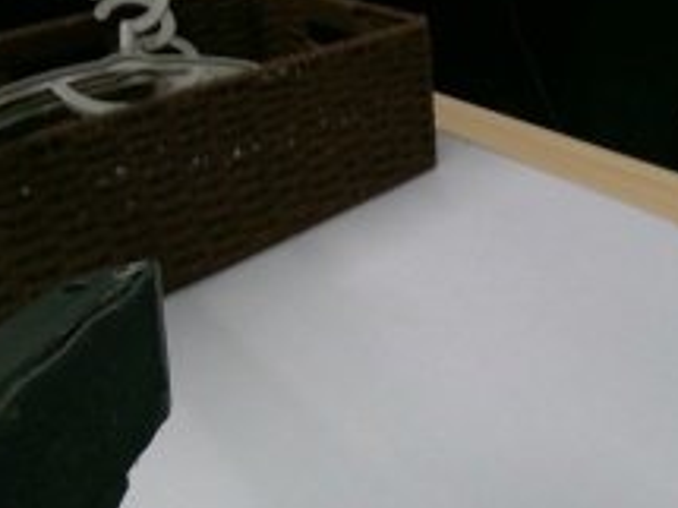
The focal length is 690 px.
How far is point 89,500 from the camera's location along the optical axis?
0.080 m

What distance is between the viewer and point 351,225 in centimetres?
48.5

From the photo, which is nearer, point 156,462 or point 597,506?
point 597,506

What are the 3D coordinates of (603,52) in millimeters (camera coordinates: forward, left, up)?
(1403, -572, 436)

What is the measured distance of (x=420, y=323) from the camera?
389 mm

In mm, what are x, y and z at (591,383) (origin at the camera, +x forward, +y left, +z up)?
(330, -126, -65)

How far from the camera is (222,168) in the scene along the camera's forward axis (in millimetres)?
434

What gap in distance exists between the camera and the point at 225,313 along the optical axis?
42.5cm

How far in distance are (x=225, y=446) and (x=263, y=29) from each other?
1.512 ft

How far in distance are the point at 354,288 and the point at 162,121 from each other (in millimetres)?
148

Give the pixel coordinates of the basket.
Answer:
[175,178]

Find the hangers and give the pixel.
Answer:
(121, 48)

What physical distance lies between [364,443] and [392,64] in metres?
0.267

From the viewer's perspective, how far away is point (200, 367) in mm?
391

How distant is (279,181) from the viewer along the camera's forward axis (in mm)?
458

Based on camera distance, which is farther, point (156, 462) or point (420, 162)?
point (420, 162)

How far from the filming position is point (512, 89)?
1.556 m

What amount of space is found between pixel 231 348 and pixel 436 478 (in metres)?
0.148

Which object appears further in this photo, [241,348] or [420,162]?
[420,162]
